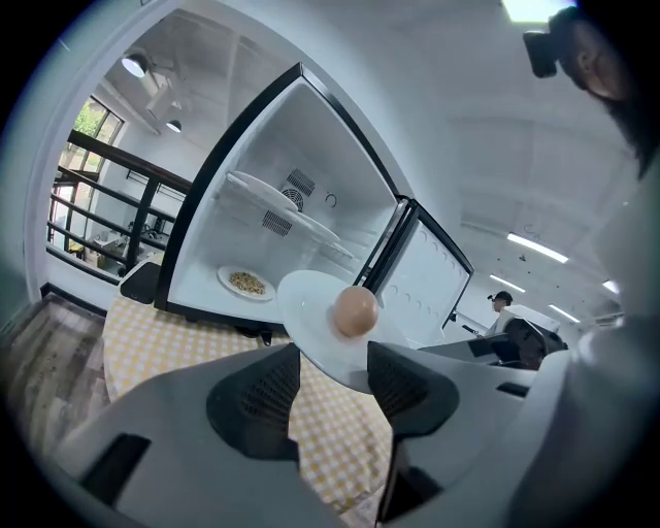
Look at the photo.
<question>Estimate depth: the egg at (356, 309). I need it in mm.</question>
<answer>About 118 millimetres</answer>
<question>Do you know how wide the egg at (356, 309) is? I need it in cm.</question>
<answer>About 3.6 centimetres</answer>
